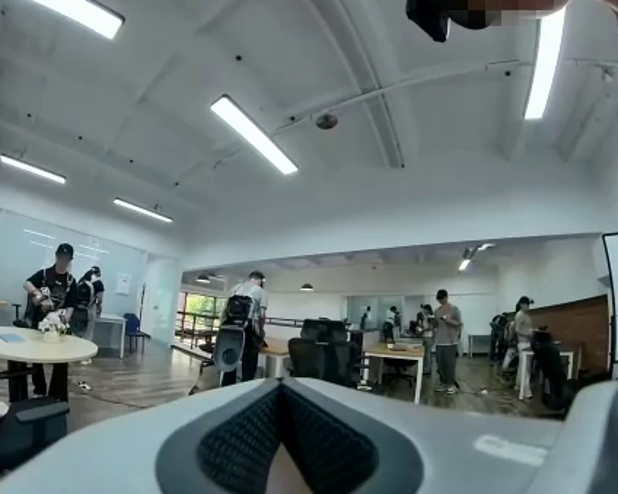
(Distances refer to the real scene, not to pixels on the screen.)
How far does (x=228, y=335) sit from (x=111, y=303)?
12.058 ft

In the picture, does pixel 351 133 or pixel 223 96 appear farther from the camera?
pixel 351 133

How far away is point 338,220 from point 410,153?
144.2 centimetres

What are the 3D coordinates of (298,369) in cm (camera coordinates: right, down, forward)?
(-6.1, 90.9, 148.5)

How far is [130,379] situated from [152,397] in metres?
0.672

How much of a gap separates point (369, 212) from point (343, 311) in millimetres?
2515

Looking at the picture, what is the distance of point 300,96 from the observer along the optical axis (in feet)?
8.033

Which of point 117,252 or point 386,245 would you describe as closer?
point 386,245

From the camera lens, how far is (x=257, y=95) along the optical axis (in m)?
2.415

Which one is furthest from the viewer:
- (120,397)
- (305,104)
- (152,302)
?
(152,302)

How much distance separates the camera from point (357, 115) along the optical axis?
2638 millimetres

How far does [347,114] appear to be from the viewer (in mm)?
2633

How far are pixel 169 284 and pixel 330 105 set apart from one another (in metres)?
5.017

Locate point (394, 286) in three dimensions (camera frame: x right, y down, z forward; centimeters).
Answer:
(194.1, 85.6, 486.5)

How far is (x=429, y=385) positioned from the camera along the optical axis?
333.8 cm

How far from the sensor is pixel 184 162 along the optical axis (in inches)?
139.20

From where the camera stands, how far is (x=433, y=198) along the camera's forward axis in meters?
2.907

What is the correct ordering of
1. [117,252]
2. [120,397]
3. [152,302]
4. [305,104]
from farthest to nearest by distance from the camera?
[152,302], [117,252], [305,104], [120,397]

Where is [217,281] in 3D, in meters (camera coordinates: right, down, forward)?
(-2.232, 0.841, 5.043)

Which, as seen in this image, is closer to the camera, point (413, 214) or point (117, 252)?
point (413, 214)

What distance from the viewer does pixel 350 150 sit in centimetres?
326.9

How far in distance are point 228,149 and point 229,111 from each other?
1.795 m

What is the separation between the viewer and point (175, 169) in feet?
12.154
